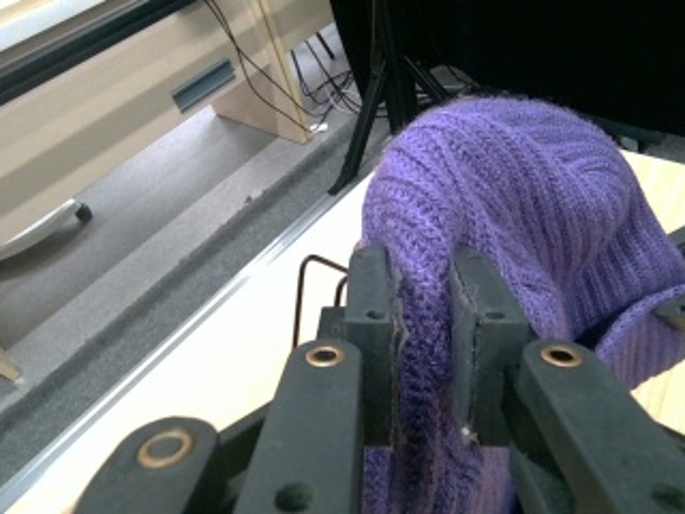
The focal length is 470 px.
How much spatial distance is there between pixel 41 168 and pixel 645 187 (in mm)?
1227

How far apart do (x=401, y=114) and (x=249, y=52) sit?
507 millimetres

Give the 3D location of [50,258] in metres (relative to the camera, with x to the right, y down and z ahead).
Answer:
(-0.955, 0.004, 1.570)

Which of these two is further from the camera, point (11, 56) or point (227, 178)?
point (227, 178)

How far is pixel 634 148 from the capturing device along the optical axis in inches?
48.68

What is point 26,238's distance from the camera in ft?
4.964

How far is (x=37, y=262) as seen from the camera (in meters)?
1.569

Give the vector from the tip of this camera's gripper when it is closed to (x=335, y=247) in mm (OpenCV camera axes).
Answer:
(-23, -18, 375)

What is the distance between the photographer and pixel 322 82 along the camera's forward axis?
1925 millimetres

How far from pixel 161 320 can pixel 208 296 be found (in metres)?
0.137

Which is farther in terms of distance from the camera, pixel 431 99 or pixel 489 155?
pixel 431 99

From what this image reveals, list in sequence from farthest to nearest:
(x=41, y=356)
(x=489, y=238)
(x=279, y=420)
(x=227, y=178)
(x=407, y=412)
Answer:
1. (x=227, y=178)
2. (x=41, y=356)
3. (x=489, y=238)
4. (x=407, y=412)
5. (x=279, y=420)

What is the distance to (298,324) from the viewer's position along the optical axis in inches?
16.71

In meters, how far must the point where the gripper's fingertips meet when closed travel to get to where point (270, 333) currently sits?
0.338

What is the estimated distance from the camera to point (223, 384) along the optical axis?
410 millimetres

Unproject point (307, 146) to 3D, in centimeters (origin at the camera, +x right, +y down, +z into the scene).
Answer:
(-12.2, -38.8, 164.8)

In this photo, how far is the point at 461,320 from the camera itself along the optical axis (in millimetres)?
86

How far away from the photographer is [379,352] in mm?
78

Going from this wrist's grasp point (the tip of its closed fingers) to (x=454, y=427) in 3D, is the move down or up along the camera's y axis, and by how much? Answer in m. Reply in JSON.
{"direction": "down", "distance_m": 0.027}

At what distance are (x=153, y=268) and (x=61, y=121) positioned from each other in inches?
18.40

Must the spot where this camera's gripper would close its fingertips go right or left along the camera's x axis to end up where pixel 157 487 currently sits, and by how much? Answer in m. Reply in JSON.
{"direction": "left", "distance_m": 0.036}

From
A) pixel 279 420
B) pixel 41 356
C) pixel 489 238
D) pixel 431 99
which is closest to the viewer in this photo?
pixel 279 420

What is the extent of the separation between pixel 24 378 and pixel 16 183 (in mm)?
513

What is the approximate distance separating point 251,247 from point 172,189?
485mm

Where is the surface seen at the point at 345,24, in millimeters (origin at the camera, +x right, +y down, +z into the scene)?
(12, -749, 1496)

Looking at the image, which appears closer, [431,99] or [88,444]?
[88,444]

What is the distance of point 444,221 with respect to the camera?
0.103 meters
